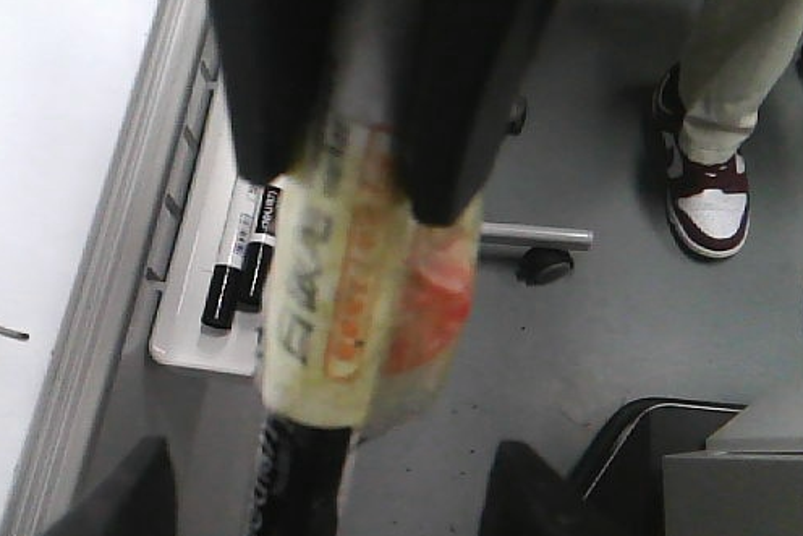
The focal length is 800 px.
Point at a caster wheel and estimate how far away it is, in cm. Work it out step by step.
Pixel: (543, 259)
Edges: (518, 266), (573, 266)
Span in the image = 573 - 518 = 55 px
Physical span ≈ 7.3 cm
Depth = focal length · physical span / span in the image = 800 · 7.3 / 55 = 106.2 cm
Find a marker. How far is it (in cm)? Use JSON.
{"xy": [298, 514], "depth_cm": 11.1}
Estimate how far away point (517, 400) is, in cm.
105.7
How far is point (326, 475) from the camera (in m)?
0.109
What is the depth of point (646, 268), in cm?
110.5
